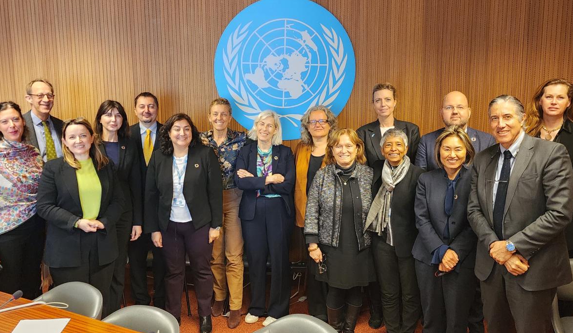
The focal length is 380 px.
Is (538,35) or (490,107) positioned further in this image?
(538,35)

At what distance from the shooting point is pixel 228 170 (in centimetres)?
326

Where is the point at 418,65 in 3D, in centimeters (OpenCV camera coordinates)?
(132, -102, 385)

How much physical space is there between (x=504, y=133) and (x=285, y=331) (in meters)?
1.61

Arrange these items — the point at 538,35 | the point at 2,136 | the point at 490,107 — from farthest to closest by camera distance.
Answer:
the point at 538,35, the point at 2,136, the point at 490,107

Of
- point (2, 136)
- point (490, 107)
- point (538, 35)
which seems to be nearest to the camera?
point (490, 107)

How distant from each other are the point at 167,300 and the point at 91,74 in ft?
8.32

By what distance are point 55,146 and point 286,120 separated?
2139 millimetres

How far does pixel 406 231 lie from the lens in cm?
263

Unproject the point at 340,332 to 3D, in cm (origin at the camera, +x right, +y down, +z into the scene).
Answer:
(41, 126, 294)

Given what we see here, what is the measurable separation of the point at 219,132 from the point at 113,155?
867mm

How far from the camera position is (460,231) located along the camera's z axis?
8.00ft

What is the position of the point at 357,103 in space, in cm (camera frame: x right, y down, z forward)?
(74, -65, 397)

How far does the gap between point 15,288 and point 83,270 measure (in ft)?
2.26

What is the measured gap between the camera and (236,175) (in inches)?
122

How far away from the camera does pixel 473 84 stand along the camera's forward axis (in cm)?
385

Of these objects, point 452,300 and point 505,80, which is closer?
point 452,300

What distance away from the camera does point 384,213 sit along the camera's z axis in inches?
104

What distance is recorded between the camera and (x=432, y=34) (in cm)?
380

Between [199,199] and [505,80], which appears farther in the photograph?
[505,80]

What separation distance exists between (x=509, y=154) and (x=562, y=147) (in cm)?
25

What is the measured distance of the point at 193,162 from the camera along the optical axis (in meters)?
2.97

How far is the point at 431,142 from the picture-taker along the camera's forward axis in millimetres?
2982
